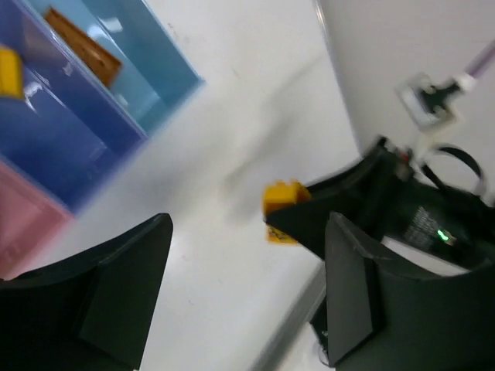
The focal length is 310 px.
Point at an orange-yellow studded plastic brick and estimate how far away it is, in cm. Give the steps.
Position in the image: (11, 88)
Endpoints: (11, 50), (11, 97)
Apparent size = 97 - 50 = 47 px
Actual size ≈ 3.3 cm
Depth = focal length × actual size / apparent size = 310 × 3.3 / 47 = 21.8 cm
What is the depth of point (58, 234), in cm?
18.5
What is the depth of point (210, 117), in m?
0.356
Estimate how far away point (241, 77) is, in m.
0.390
